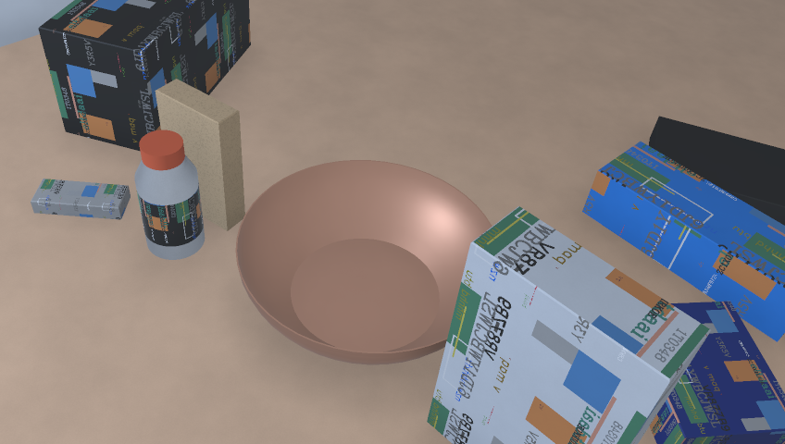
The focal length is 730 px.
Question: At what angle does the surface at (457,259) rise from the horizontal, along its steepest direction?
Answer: 45°

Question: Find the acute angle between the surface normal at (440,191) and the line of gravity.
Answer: 75°

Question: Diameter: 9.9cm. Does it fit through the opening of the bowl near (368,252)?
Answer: yep

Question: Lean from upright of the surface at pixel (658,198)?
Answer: 90°

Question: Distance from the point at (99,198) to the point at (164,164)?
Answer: 11.1cm

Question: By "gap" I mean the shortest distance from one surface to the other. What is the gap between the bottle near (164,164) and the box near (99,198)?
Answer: 2.8cm

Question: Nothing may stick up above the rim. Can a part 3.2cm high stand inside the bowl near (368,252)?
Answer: yep

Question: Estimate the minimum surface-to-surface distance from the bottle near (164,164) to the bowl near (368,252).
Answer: 4.2cm

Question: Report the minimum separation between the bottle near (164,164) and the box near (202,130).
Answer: 0.9cm

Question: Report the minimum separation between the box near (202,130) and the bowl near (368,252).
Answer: 3.2cm

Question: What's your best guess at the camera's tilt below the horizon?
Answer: 44°

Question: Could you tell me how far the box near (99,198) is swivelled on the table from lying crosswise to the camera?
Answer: 1°

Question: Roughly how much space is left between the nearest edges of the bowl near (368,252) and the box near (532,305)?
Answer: 1.1cm

